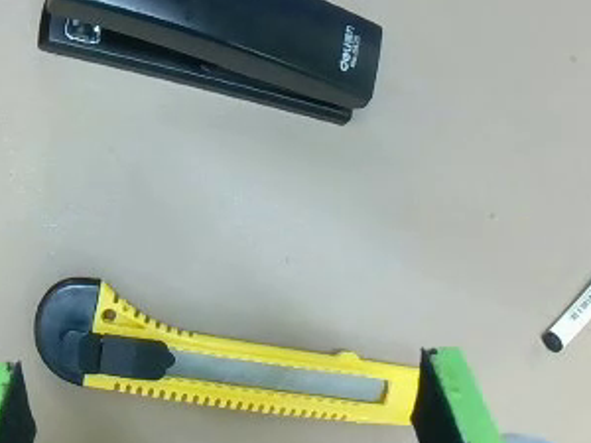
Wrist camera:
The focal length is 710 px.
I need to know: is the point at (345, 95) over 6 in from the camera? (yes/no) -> Yes
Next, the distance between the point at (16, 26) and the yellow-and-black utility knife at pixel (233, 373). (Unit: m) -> 0.151 m
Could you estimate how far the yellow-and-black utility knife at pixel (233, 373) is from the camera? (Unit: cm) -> 25.2 cm
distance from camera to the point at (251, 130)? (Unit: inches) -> 10.3 in
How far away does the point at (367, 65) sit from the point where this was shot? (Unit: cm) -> 23.5 cm
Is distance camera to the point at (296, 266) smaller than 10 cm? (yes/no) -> No
